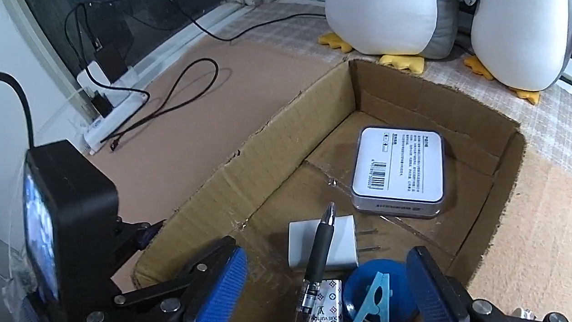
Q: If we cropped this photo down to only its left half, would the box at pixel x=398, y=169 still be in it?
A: No
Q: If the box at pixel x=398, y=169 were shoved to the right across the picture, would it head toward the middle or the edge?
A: The edge
